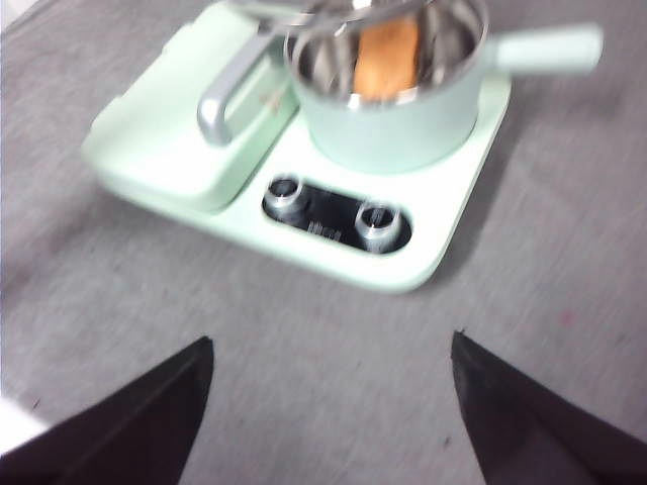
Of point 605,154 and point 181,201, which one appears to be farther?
point 605,154

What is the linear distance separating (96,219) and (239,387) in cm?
26.3

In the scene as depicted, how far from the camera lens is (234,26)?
1.588 feet

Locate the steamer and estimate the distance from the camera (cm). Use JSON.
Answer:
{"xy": [389, 131], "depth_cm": 34.0}

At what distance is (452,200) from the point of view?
0.362 metres

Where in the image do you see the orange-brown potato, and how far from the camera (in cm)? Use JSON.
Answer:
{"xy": [387, 56], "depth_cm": 34.6}

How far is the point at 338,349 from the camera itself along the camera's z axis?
0.372m

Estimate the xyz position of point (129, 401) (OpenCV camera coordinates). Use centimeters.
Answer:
(-3.8, 3.1, 8.7)

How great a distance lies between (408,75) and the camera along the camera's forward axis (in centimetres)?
34.8

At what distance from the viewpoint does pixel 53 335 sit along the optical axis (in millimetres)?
431

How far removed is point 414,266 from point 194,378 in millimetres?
250

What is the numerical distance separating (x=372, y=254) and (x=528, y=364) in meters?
0.140

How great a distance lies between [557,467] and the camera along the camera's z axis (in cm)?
7.5

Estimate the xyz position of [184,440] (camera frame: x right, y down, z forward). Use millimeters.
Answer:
(-33, 45, 103)

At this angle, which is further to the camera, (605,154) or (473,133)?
(605,154)

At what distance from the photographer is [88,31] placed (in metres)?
0.711

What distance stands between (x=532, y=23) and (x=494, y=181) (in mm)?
235

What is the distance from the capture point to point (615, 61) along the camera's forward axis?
1.571ft

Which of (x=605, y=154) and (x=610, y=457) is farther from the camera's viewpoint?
(x=605, y=154)
